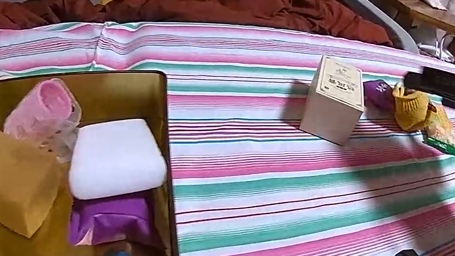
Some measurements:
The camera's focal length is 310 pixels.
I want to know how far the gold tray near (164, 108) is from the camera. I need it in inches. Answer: Estimated at 8.2 in.
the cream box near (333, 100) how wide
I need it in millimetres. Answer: My estimate is 57 mm.
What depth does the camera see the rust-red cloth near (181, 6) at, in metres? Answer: Somewhere near 0.438 m.
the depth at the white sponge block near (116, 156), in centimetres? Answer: About 17.1 cm from the camera.
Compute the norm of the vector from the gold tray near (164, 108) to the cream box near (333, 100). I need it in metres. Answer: 0.157 m or so.
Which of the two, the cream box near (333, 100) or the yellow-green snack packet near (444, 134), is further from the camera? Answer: I'd go with the yellow-green snack packet.
